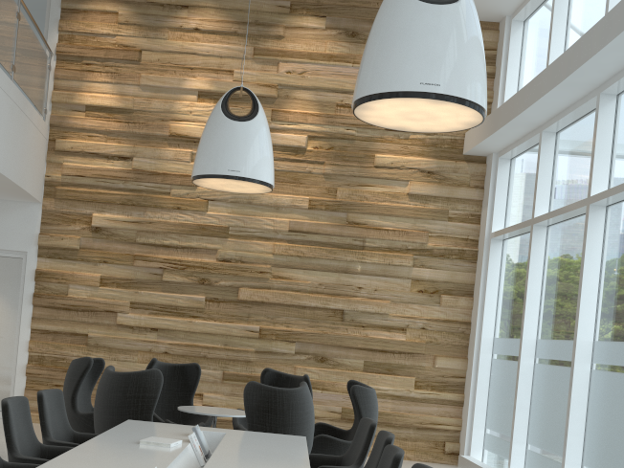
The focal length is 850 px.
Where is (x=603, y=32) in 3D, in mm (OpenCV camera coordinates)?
(2512, -1723, 7675)

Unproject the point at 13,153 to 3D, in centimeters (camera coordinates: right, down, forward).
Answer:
(-356, -95, 1023)

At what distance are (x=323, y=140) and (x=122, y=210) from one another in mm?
2996

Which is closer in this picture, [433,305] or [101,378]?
[101,378]

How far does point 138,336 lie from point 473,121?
7.30m

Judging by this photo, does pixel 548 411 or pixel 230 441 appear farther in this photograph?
pixel 548 411

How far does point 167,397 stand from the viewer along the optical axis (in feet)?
33.1

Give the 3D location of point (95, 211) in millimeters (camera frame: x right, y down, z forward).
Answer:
(-3054, -320, 11996)

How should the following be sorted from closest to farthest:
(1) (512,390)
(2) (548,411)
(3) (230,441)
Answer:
1. (3) (230,441)
2. (2) (548,411)
3. (1) (512,390)

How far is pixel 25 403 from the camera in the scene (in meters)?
5.81

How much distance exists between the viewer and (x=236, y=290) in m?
11.8

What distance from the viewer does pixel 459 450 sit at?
11.5m

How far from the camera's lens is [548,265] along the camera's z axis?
9822 millimetres

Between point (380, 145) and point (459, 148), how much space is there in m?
1.10

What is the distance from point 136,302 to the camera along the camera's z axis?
1184 cm

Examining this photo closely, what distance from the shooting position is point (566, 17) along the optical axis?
1034 cm

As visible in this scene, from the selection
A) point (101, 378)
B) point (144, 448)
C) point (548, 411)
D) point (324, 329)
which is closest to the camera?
point (144, 448)

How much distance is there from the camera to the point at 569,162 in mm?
9621

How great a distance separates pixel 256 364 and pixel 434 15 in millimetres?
7176

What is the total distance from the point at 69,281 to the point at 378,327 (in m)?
4.38

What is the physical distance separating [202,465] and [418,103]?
9.45 ft

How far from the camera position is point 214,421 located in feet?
28.8

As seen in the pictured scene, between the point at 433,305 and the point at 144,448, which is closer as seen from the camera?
the point at 144,448
